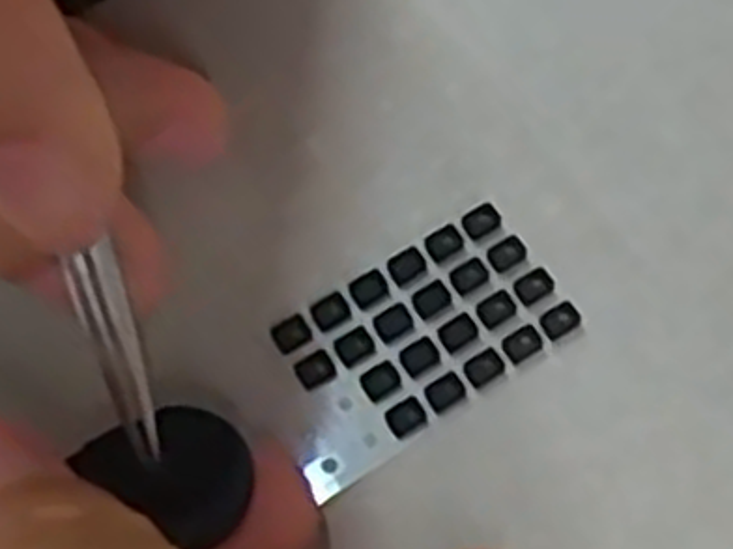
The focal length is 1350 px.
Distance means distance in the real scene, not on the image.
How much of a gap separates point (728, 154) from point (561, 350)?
0.029m

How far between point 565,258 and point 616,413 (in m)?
0.017

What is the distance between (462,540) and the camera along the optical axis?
0.407ft

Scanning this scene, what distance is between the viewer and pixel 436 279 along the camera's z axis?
135 mm

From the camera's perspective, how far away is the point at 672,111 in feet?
0.469

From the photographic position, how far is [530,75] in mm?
146

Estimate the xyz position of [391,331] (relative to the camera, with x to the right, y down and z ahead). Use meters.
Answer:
(0.003, 0.006, 0.133)

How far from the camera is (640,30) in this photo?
148mm

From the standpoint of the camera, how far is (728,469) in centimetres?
12.5

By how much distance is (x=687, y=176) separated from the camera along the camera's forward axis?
0.140m

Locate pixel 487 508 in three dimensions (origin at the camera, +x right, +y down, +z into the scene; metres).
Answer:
(0.011, 0.022, 0.125)

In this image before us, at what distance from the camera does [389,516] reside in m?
0.126

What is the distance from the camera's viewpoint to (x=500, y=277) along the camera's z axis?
135mm

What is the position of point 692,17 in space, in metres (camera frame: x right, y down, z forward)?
(0.036, -0.028, 0.148)
